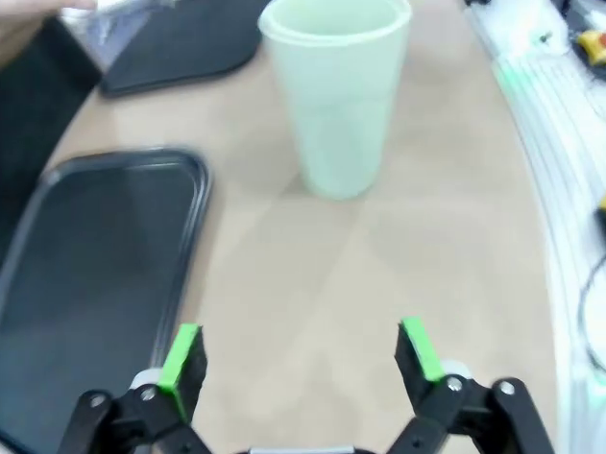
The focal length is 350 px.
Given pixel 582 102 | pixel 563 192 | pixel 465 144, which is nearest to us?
pixel 465 144

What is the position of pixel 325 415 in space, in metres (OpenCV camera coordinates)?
(0.015, 0.130, 0.216)

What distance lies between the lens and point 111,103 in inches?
17.16

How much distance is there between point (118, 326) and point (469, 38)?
55.9cm

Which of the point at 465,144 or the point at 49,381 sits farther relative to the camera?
the point at 465,144

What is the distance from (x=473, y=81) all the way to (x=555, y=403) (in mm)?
361

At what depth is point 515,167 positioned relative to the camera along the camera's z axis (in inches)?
11.80

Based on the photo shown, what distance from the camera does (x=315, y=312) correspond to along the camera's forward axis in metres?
0.255

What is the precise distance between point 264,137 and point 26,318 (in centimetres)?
32.3

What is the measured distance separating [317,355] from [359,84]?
0.609 feet

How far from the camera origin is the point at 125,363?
0.802 ft

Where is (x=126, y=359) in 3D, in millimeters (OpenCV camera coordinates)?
(-145, 108, 246)

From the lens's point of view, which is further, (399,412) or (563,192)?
(563,192)

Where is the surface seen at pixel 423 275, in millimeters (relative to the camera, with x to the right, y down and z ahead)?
(94, 38, 260)

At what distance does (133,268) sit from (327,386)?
0.648 ft

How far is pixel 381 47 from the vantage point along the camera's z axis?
0.180 metres

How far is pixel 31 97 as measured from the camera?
14.46 inches

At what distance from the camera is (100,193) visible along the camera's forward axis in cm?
34.4

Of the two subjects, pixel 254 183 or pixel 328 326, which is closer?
pixel 328 326

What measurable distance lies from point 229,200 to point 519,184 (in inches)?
10.97

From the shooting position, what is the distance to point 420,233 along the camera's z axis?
27.8cm

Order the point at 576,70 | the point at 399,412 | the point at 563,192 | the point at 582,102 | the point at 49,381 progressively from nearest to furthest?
the point at 399,412
the point at 49,381
the point at 563,192
the point at 582,102
the point at 576,70

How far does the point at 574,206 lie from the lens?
0.420m
